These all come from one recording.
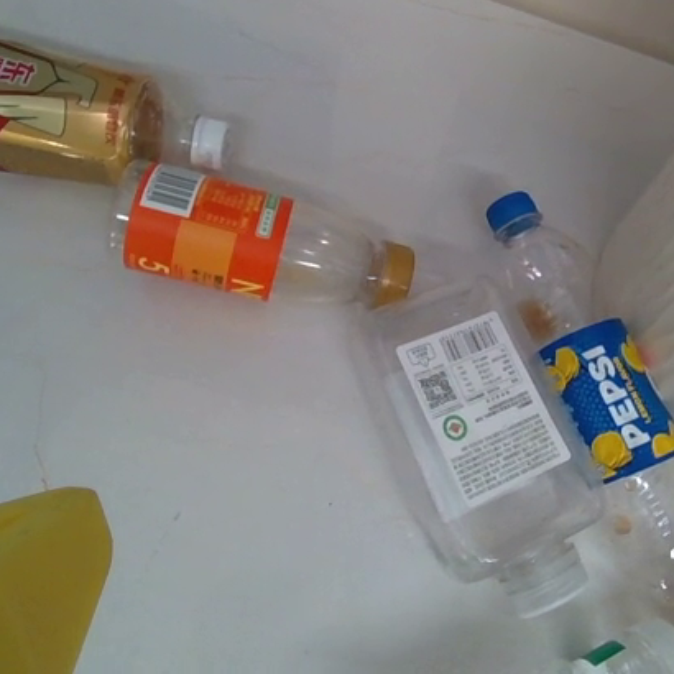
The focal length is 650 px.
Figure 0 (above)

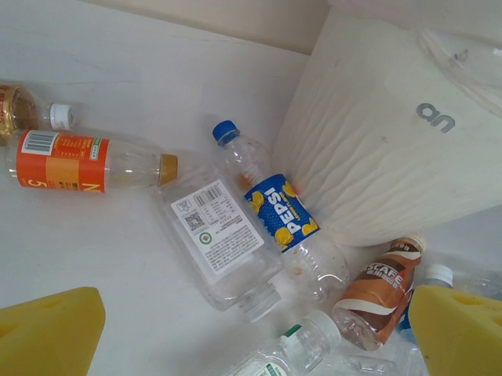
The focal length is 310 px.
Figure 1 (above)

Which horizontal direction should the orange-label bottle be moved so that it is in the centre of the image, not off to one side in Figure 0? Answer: Right
